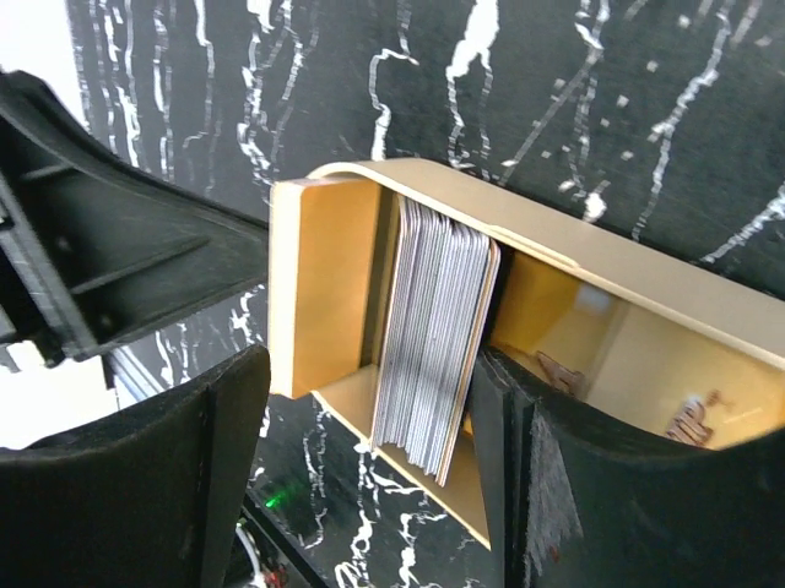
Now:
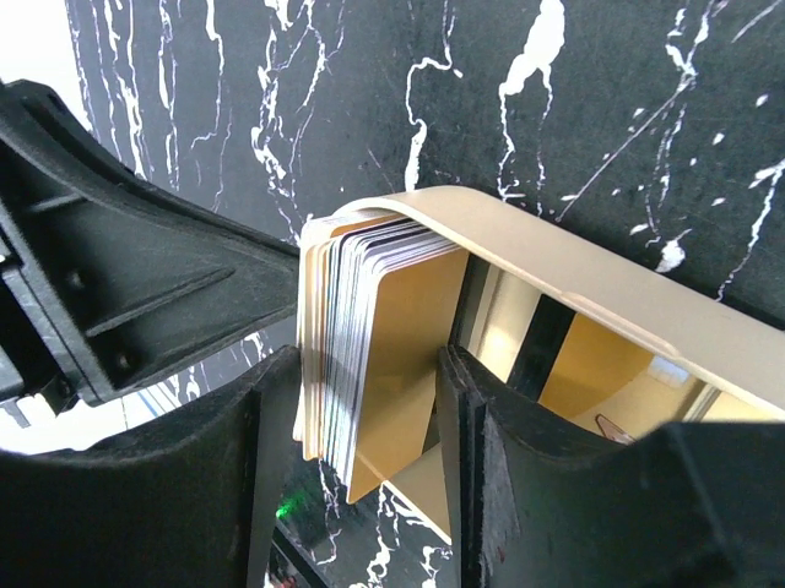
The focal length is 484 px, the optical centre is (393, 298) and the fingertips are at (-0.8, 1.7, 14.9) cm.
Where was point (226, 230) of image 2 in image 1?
[202, 204]
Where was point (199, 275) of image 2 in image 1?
[177, 243]
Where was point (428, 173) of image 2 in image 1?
[393, 153]
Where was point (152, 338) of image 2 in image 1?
[134, 301]
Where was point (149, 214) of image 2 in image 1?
[129, 184]
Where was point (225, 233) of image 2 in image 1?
[200, 205]
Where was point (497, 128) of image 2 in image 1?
[446, 105]
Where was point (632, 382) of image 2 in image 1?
[562, 318]
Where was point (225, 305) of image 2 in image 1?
[201, 272]
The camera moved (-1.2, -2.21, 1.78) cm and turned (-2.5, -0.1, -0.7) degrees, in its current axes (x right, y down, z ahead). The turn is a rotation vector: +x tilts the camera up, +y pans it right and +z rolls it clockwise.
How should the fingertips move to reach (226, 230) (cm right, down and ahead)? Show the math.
Same point in image 1: (202, 204)
Lens distortion: small
With the camera's turn undone = (202, 204) rotated by (2.5, 0.1, 0.7) degrees = (202, 180)
Disparity in y = 180 - 230 = -50 px
Pixels from centre = 180 - 298 = -118 px
Depth = (focal length · move down - pixels from centre · move ahead) / disparity = (484 · (-2.21) - (-118) · 1.78) / (-50) = (-1069.64 - (-210.04)) / (-50) = -859.6 / (-50) = 17.2 cm
Right of the camera = (x - centre x) · depth / focal length = (226 - 393) · 17.2 / 484 = -5.9 cm
Down from the camera = (y - centre y) · depth / focal length = (230 - 298) · 17.2 / 484 = -2.4 cm
From the fingertips = (right, down, depth) - fingertips = (-5.9, -2.4, 17.2) - (-0.8, 1.7, 14.9) = (-5.1, -4.1, 2.3) cm
Would closing now pinch that exact spot? no
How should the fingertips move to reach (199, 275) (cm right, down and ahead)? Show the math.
Same point in image 1: (177, 243)
Lens distortion: small
With the camera's turn undone = (177, 243) rotated by (2.5, 0.1, 0.7) degrees = (178, 219)
Disparity in y = 219 - 275 = -56 px
Pixels from centre = 219 - 298 = -79 px
Depth = (focal length · move down - pixels from centre · move ahead) / disparity = (484 · (-2.21) - (-79) · 1.78) / (-56) = (-1069.64 - (-140.62)) / (-56) = -929.02 / (-56) = 16.6 cm
Right of the camera = (x - centre x) · depth / focal length = (199 - 393) · 16.6 / 484 = -6.7 cm
Down from the camera = (y - centre y) · depth / focal length = (275 - 298) · 16.6 / 484 = -0.8 cm
From the fingertips = (right, down, depth) - fingertips = (-6.7, -0.8, 16.6) - (-0.8, 1.7, 14.9) = (-5.9, -2.5, 1.7) cm
Would closing now pinch that exact spot? no
